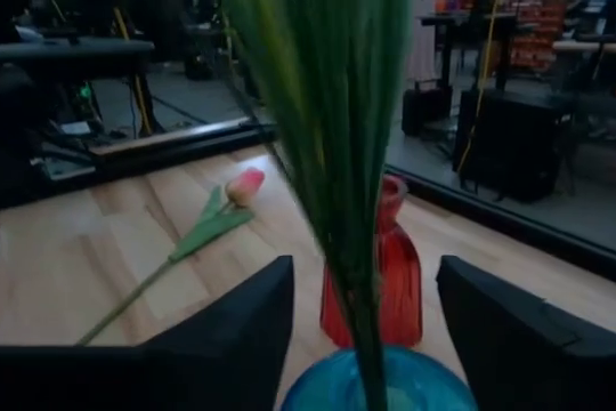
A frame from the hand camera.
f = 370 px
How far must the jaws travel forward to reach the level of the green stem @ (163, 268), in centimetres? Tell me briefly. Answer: 18.6 centimetres from the fingertips.
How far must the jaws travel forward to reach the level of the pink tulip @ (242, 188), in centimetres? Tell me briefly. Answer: 28.9 centimetres from the fingertips.
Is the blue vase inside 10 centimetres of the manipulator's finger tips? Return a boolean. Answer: true
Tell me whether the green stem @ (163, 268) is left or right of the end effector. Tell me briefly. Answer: Left, I think.
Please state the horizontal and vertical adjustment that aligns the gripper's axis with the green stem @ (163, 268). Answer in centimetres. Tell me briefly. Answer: Move 16.1 centimetres left and 10.8 centimetres down.
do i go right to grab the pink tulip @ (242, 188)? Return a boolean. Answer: false
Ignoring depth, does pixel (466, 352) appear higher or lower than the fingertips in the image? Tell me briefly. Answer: Pixel (466, 352) is lower in the image.
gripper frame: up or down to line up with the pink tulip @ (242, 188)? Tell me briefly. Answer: The gripper should go down.
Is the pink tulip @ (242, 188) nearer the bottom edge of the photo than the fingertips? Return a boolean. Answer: False.
